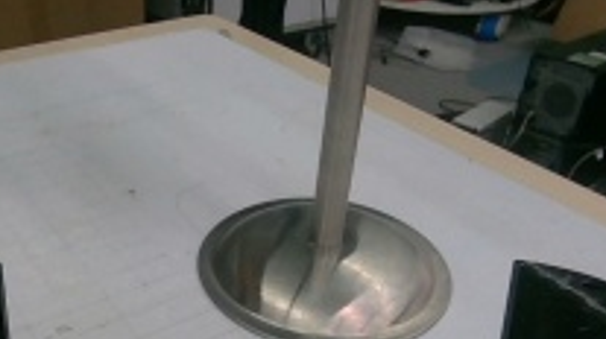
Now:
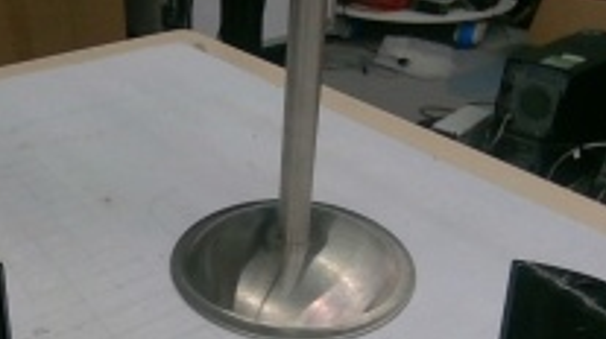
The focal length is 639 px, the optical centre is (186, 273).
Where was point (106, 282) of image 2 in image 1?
[131, 278]
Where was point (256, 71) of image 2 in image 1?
[283, 61]
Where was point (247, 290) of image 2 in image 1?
[274, 294]
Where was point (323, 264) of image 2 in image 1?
[356, 269]
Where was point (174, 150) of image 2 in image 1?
[200, 142]
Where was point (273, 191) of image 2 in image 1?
[304, 189]
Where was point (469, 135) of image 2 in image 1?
[490, 132]
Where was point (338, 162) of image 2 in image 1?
[368, 160]
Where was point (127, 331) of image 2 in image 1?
[153, 332]
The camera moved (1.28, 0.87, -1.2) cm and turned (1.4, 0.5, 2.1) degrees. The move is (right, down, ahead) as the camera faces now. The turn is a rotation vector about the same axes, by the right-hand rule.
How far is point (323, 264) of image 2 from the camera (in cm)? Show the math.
In image 1: (356, 269)
Lens distortion: small
Without the rotation = (356, 269) rotated by (-1.4, -0.5, -2.1) degrees = (350, 278)
Shift in x = 350 - 323 = 27 px
Pixels from centre = 350 - 186 = 164 px
Depth = (focal length × move right - pixels from centre × move ahead) / shift = (639 × 1.28 - 164 × (-1.2)) / 27 = (817.92 - (-196.8)) / 27 = 1014.72 / 27 = 37.6 cm
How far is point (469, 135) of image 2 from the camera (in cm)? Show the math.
In image 1: (490, 132)
Lens distortion: small
Without the rotation = (490, 132) rotated by (-1.4, -0.5, -2.1) degrees = (477, 138)
Shift in x = 477 - 469 = 8 px, too small to triangulate
Estimated depth ≈ 186.2 cm
